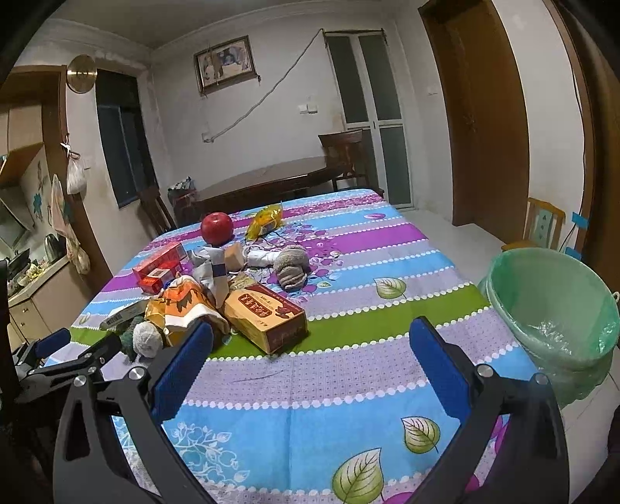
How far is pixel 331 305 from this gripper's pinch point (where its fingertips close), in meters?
0.142

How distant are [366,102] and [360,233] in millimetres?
2124

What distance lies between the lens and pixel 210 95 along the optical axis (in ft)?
5.766

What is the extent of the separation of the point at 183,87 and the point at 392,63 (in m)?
2.099

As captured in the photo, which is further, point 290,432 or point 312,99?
point 312,99

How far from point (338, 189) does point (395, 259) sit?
195.6 cm

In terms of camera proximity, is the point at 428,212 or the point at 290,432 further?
the point at 428,212

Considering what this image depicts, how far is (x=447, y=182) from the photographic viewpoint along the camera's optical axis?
179.2 cm

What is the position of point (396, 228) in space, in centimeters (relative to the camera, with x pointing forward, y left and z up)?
(41.3, -15.3, 5.0)

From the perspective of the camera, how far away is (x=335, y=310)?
25.8cm

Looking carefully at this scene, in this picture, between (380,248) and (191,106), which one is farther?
(191,106)

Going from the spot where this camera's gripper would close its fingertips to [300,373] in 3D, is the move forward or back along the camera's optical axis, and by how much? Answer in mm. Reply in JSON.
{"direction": "forward", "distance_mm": 63}

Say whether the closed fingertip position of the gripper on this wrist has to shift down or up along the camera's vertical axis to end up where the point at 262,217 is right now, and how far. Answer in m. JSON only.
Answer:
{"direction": "up", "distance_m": 0.121}

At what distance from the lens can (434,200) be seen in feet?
7.008

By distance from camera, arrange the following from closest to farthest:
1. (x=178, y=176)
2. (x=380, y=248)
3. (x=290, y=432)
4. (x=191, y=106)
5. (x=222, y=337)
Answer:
(x=290, y=432) < (x=222, y=337) < (x=380, y=248) < (x=191, y=106) < (x=178, y=176)

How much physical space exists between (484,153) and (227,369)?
2.031 meters

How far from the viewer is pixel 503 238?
4.555ft

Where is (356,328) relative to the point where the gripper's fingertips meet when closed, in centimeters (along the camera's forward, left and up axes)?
(9.8, -4.2, -3.6)

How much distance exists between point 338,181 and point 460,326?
6.881 ft

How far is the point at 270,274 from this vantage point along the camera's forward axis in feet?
1.183

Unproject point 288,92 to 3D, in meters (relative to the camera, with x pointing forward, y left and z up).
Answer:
(1.811, 0.223, 1.518)

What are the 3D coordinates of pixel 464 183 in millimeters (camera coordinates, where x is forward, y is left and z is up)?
(1631, -1266, 613)

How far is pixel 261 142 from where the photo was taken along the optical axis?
2.023 metres

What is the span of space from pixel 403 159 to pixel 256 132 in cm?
148.0

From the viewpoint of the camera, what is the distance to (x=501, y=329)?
0.558ft

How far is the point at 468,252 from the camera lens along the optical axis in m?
1.437

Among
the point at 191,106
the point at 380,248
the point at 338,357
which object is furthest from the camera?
the point at 191,106
